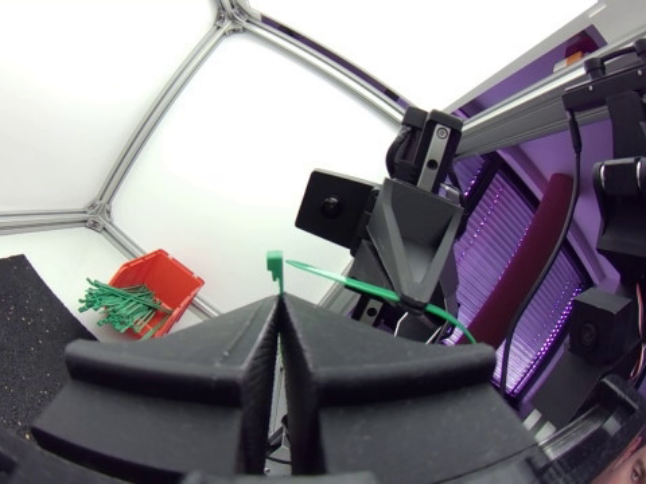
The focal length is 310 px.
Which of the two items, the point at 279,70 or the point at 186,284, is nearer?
the point at 186,284

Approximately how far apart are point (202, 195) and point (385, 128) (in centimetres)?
53.7

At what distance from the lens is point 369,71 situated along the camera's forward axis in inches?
27.08

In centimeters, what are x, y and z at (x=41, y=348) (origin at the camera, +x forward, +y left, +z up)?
(29.1, 41.2, -17.7)

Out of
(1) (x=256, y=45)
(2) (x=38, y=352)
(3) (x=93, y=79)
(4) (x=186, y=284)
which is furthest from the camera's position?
(1) (x=256, y=45)

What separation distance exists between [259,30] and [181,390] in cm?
91.8

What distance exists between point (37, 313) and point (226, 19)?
0.875 m

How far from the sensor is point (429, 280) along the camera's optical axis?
11.3 cm

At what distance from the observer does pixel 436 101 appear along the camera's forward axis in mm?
631

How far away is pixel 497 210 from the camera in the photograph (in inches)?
103.07

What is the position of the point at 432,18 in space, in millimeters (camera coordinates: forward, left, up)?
(393, -204, 370)

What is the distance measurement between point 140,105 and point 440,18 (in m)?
0.764

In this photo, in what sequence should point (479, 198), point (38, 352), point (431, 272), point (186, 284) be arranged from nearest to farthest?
1. point (431, 272)
2. point (38, 352)
3. point (186, 284)
4. point (479, 198)

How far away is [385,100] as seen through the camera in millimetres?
755

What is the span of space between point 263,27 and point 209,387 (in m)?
0.922

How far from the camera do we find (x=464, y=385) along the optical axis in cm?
4.5

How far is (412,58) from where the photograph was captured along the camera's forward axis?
1.766 ft

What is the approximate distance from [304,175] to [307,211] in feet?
1.975

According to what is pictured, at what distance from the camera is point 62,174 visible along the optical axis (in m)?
0.533

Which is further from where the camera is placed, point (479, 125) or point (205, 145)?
point (205, 145)

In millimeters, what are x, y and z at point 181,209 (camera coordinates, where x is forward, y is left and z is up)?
(778, 392, 89)

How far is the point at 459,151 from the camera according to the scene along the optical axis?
2.278 feet

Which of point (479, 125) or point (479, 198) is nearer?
point (479, 125)
